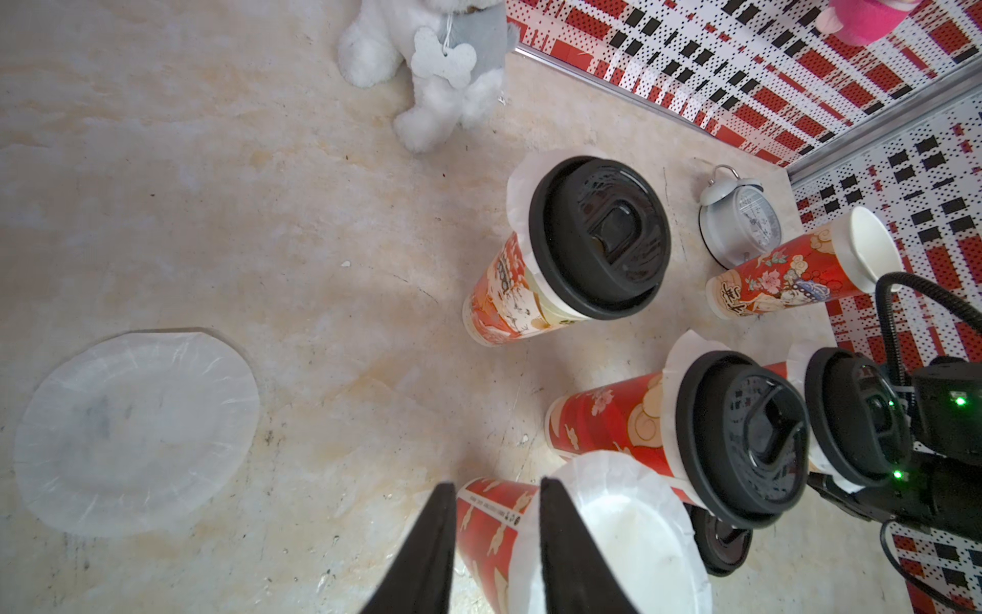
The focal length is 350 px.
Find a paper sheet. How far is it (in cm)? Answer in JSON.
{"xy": [136, 427], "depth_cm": 22.3}
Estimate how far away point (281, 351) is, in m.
0.27
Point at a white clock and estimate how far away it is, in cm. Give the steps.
Position in the image: (737, 218)
Edge pixels: (699, 228), (766, 198)
Size in the image = sqrt((766 - 699)^2 + (228 - 198)^2) = 73 px
Physical size ≈ 11.1 cm
Depth = focal length * physical size / size in the image = 350 * 11.1 / 73 = 53.2 cm
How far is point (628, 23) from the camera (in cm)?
50.2
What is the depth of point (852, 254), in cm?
33.9
